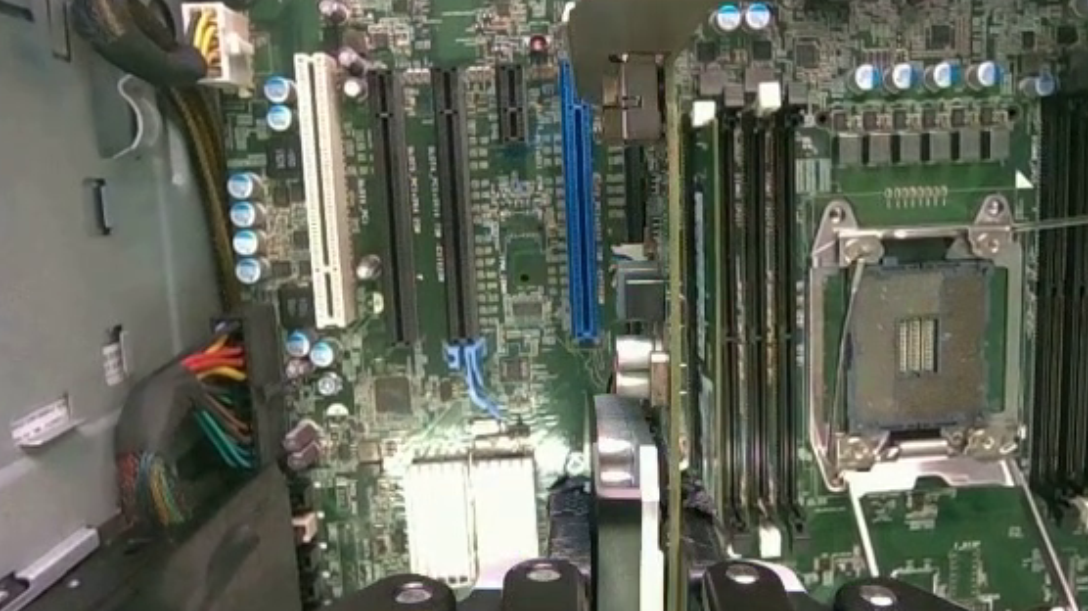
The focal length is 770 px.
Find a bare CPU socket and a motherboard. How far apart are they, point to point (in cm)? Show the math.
Bare CPU socket: pixel (916, 329), depth ~ 26.8 cm
Motherboard: pixel (498, 271), depth ~ 26.0 cm
Offset across the image ~ 14.6 cm
Depth offset = 26.8 - 26.0 = 0.8 cm
Total distance = sqrt(offset across the image**2 + depth offset**2) = sqrt(14.6**2 + 0.8**2) = 14.6 cm
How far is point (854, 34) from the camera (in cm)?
25.6
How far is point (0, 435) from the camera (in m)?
0.157
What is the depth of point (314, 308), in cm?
25.6
